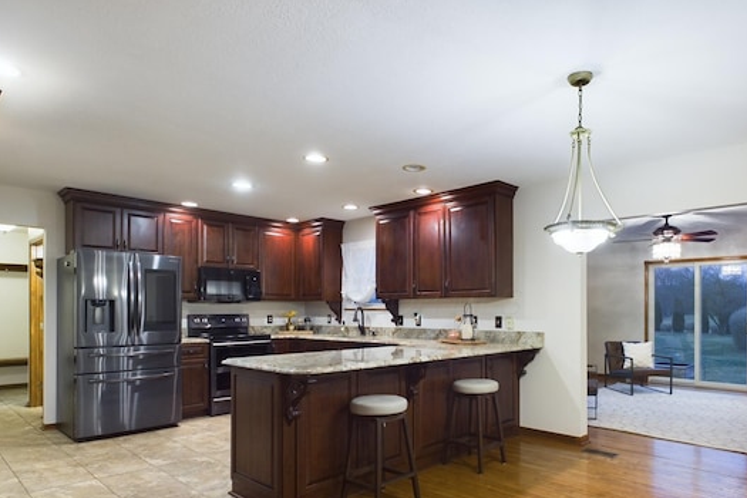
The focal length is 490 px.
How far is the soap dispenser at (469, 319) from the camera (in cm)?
492.2
